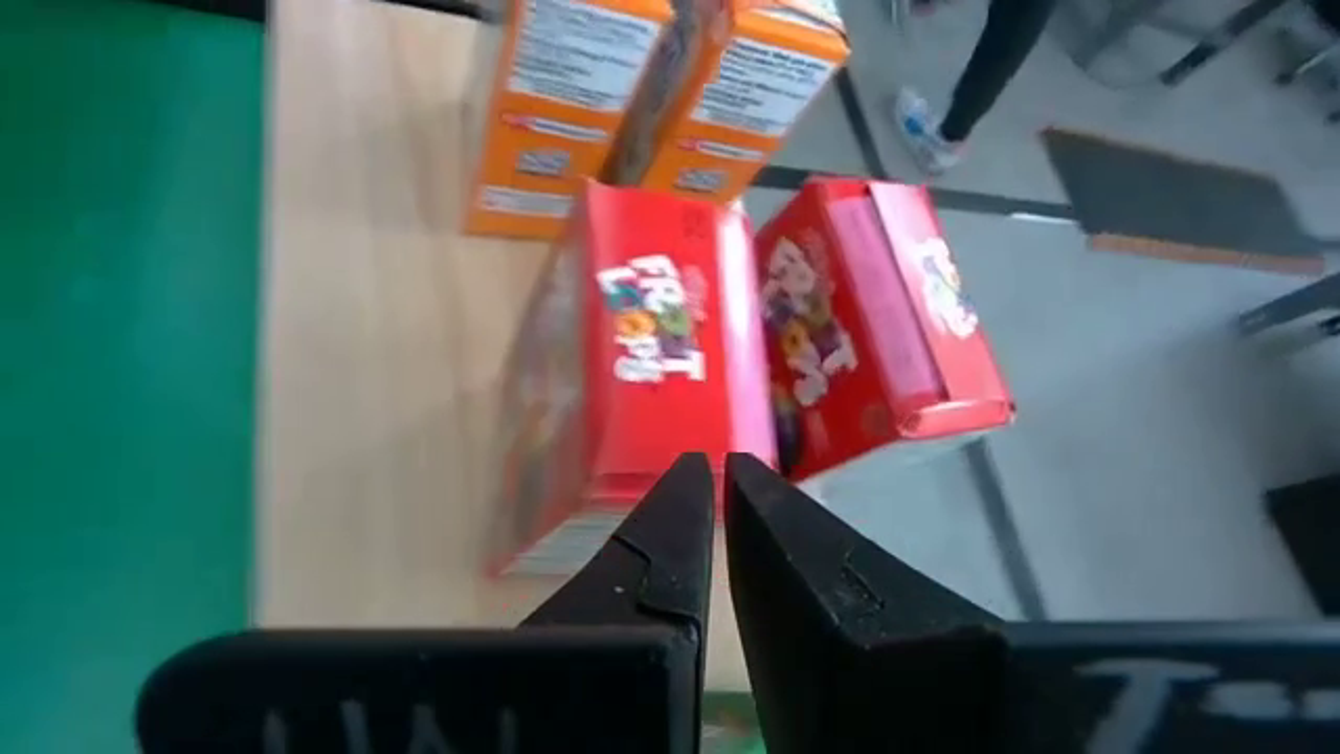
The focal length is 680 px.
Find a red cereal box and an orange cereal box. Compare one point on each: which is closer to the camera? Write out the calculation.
Red cereal box: pixel (886, 375), depth ≈ 16.3 cm
Orange cereal box: pixel (566, 49), depth ≈ 19.0 cm
Comparison: 16.3 < 19.0
Closer: red cereal box
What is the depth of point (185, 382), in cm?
25.1
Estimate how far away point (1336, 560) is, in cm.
174.1
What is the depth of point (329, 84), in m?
0.273
